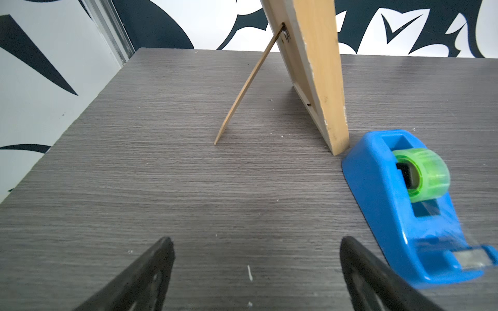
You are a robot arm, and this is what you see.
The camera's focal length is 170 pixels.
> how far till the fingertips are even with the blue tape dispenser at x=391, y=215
Close to 40 mm.
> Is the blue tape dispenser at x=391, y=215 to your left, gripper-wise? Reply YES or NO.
NO.
